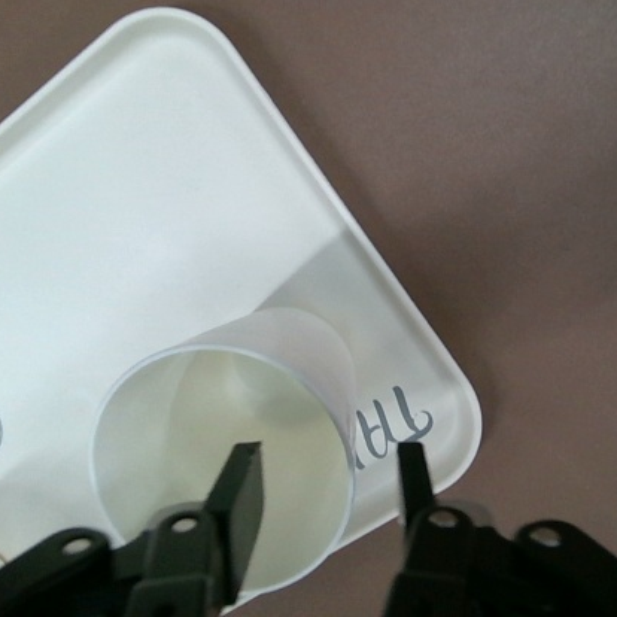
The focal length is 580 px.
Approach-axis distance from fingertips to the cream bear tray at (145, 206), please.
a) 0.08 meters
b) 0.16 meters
a) 0.08 meters
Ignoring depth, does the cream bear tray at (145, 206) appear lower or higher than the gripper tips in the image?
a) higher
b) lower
a) higher
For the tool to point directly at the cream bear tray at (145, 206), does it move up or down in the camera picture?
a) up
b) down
a) up
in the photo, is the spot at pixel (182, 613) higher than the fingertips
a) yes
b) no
b) no
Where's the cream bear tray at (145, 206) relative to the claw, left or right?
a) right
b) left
b) left
